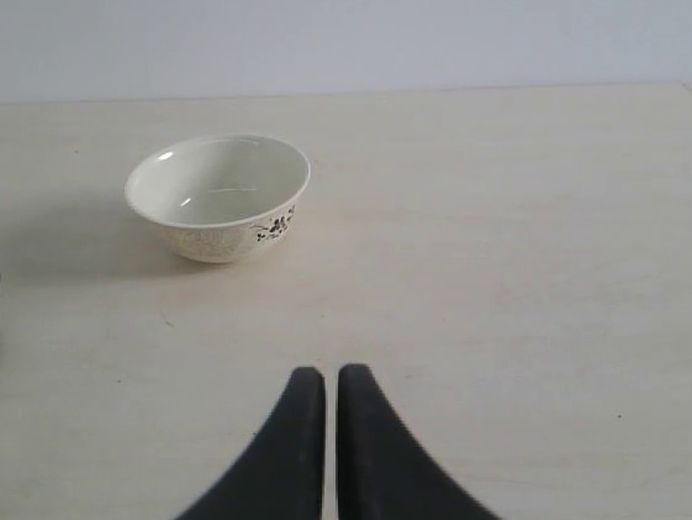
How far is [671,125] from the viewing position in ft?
1.962

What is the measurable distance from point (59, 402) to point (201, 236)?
0.396 ft

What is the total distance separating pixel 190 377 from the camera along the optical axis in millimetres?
343

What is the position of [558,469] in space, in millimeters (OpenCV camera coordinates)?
(101, 100, 297)

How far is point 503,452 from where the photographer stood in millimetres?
305

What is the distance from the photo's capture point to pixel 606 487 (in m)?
0.290

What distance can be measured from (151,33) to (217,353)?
1.346 feet

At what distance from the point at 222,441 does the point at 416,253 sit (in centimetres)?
19.3

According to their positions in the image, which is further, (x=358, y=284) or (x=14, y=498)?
(x=358, y=284)

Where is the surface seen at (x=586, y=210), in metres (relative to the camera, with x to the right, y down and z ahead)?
(0.186, -0.038, 0.477)

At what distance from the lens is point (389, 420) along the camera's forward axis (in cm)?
9.4

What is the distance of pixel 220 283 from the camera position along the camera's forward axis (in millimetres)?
408

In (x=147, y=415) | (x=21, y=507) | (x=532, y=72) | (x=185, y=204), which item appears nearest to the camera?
(x=21, y=507)

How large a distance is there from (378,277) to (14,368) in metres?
0.227

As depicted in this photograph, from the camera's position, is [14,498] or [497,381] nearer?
[14,498]

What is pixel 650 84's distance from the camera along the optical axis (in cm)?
68.3

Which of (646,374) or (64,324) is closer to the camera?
(646,374)

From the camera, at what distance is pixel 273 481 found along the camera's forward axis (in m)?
0.077

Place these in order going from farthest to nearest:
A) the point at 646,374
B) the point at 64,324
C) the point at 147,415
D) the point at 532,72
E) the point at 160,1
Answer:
the point at 532,72, the point at 160,1, the point at 64,324, the point at 646,374, the point at 147,415

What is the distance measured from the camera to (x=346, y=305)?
0.389 meters

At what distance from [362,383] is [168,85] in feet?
2.031

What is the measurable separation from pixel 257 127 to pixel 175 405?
0.345 meters

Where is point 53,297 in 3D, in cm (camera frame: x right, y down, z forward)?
(-19.2, 2.4, 39.8)
